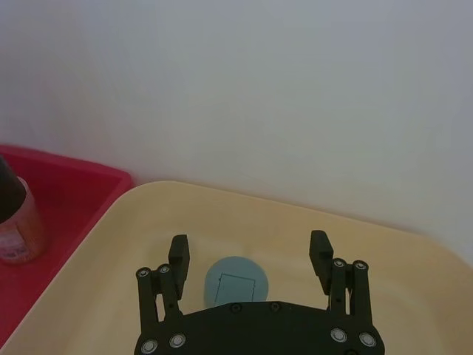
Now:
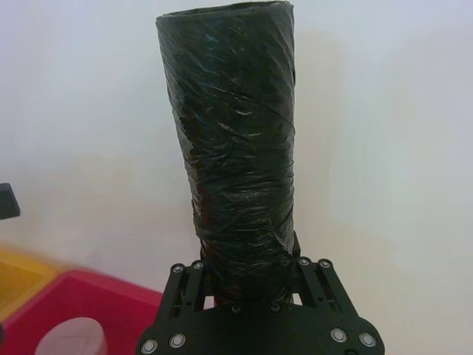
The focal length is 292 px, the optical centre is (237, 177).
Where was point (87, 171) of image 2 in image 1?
out of view
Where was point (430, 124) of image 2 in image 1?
out of view
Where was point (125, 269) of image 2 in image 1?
[50, 140]
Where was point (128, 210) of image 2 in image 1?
[41, 74]
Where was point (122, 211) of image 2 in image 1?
[35, 76]
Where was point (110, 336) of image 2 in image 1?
[45, 203]
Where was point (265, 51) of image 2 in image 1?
moved
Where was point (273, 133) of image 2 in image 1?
moved
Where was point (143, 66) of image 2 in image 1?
out of view
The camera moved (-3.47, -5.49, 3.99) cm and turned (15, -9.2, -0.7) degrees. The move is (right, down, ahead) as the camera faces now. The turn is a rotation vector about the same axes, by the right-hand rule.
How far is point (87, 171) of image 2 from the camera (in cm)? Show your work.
In image 1: out of view, so can't triangulate
Depth by eye ~ 27.7 cm
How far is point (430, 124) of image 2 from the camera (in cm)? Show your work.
In image 1: out of view, so can't triangulate
Depth by eye ~ 16.7 cm
